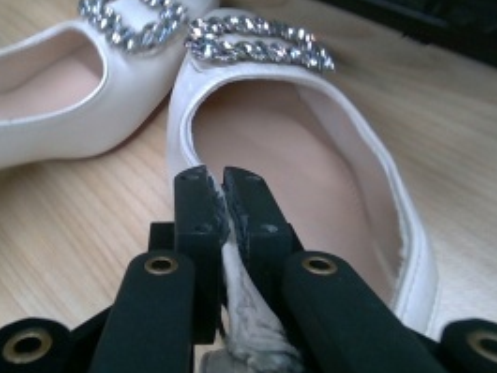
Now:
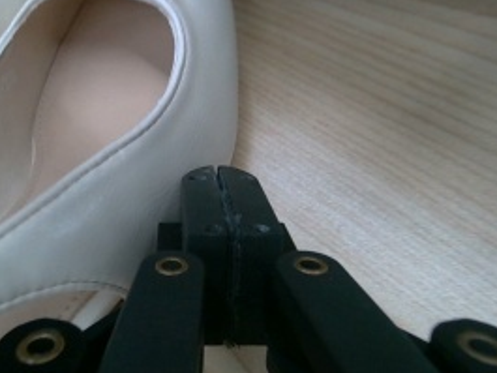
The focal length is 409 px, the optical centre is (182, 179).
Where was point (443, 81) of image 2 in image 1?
[457, 149]
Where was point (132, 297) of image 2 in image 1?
on the gripper
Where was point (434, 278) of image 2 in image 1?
[449, 290]
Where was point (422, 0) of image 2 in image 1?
[442, 88]
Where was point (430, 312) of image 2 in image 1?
[446, 314]
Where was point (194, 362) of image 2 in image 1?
on the gripper
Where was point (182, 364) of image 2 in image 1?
on the gripper
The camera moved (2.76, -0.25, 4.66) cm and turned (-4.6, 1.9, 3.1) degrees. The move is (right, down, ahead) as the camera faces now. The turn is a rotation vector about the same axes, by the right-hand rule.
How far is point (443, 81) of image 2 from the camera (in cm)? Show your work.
In image 1: (457, 149)
Lens distortion: small
With the camera's turn undone = (457, 149) rotated by (4.6, -1.9, -3.1) degrees = (438, 102)
Shift in y = 102 − 81 = 21 px
Pixels from centre = 102 − 179 = -77 px
Depth = (focal length × move down − pixels from centre × move ahead) ÷ shift = (409 × (-0.25) − (-77) × 4.66) ÷ 21 = (-102.25 − (-358.82)) ÷ 21 = 256.57 ÷ 21 = 12.2 cm
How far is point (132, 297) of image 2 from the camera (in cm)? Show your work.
In image 1: it moves with the camera, so can't triangulate
Depth by eye ≈ 6.4 cm
